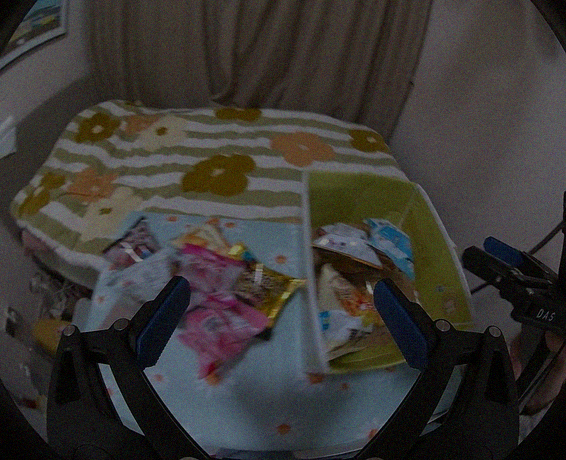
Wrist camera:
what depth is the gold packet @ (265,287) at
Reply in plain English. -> Looking through the camera, the gold packet @ (265,287) is about 30.2 cm away.
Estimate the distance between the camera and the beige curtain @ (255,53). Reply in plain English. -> Measured from the camera, the beige curtain @ (255,53) is 98.6 cm away.
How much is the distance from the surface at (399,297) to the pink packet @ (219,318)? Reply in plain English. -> In the real scene, the surface at (399,297) and the pink packet @ (219,318) are separated by 22.0 cm, point to point.
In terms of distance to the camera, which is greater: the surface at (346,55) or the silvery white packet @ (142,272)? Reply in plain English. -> Between the surface at (346,55) and the silvery white packet @ (142,272), the greater distance from the camera belongs to the surface at (346,55).
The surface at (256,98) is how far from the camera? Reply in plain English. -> Seen from the camera, the surface at (256,98) lies at a depth of 123.9 cm.
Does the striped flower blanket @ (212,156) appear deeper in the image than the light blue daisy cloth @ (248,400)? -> Yes
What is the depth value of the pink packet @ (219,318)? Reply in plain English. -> The depth of the pink packet @ (219,318) is 24.0 cm.
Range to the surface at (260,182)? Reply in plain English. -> In this image, the depth of the surface at (260,182) is roughly 78.8 cm.
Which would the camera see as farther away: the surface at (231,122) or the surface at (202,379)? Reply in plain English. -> Between the surface at (231,122) and the surface at (202,379), the greater distance from the camera belongs to the surface at (231,122).
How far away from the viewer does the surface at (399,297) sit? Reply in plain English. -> The surface at (399,297) sits 8.6 cm from the camera.
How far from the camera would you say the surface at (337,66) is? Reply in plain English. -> From where the picture was taken, the surface at (337,66) is about 103.5 cm away.
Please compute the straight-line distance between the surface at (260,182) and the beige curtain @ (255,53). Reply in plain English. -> A straight line from the surface at (260,182) to the beige curtain @ (255,53) would be 84.7 cm long.
